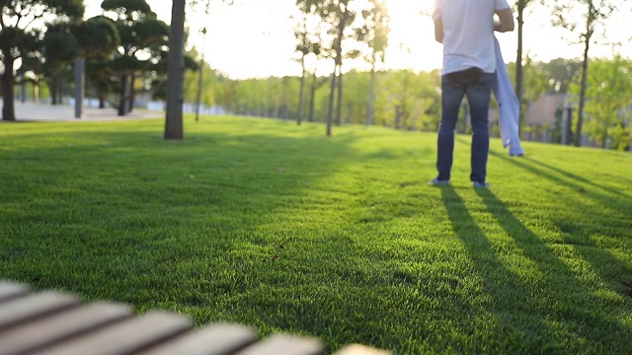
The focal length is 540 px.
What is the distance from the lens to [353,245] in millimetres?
3115

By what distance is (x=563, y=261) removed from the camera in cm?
295

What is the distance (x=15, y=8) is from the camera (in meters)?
19.4

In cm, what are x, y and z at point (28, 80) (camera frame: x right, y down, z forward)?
(-1121, -379, 2108)

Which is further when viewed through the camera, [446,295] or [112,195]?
[112,195]

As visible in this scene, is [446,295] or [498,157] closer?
[446,295]

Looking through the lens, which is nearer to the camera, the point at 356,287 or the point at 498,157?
the point at 356,287

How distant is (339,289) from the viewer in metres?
2.29

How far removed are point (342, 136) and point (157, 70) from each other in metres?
16.9

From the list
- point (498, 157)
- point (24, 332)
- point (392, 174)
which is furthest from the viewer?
point (498, 157)

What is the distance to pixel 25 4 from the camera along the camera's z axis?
19.5m

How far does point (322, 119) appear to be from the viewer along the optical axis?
7838cm

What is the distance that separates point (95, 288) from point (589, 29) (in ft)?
77.5

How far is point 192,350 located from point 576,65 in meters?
80.0

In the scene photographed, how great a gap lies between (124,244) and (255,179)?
3.14 meters

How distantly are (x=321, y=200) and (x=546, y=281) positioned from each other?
2.46 metres

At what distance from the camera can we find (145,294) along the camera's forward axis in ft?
6.99

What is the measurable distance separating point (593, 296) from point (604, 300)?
0.05 meters

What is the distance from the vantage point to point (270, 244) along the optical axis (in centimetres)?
306

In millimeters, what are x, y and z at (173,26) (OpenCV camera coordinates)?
(-3156, -3353, 11977)

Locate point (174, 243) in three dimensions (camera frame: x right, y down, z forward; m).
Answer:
(-0.78, 0.36, 2.97)

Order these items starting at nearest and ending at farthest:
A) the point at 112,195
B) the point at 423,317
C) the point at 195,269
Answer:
the point at 423,317 < the point at 195,269 < the point at 112,195

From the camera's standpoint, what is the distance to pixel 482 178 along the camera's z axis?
6.28 m
